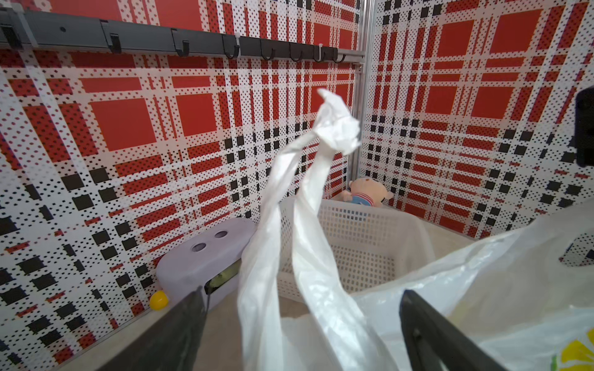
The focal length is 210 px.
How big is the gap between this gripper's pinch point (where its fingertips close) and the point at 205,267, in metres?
0.349

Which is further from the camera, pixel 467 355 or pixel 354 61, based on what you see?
pixel 354 61

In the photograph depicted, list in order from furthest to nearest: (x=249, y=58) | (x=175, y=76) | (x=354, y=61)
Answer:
(x=354, y=61), (x=249, y=58), (x=175, y=76)

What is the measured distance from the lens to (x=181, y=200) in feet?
1.455

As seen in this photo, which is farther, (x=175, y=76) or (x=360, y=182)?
(x=360, y=182)

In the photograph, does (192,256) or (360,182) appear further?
(360,182)

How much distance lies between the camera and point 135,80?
328mm

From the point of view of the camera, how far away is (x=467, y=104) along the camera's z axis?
1.868ft

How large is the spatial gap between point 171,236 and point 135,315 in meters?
0.172

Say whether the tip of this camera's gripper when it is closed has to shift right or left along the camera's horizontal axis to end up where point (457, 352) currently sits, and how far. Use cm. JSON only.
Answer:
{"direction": "right", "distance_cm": 4.6}

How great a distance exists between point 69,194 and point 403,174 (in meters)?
0.842

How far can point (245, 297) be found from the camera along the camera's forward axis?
0.108 m

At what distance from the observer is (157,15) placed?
32.0 cm

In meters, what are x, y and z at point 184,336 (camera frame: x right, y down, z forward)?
(-0.045, 0.056, 0.081)

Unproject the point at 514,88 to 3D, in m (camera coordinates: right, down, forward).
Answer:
(0.515, -0.215, 0.500)

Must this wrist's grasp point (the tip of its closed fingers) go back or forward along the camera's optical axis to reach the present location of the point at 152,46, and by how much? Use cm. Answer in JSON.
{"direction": "forward", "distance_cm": 20.3}

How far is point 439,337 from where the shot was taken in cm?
6.8

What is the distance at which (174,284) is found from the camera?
36.3 cm

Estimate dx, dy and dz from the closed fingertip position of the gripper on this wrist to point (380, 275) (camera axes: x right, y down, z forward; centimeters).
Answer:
(18.6, 14.8, 38.8)

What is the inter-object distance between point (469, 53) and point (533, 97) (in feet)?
0.571

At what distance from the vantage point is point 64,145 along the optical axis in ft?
0.969

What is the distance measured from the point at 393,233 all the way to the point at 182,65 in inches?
22.22

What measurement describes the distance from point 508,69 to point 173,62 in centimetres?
73.0

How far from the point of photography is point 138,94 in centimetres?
33.7

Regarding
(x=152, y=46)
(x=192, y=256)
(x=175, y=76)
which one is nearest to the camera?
(x=152, y=46)

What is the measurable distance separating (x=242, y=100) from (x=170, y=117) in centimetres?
15.2

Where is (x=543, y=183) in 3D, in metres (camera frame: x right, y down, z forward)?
(0.600, 0.000, 0.513)
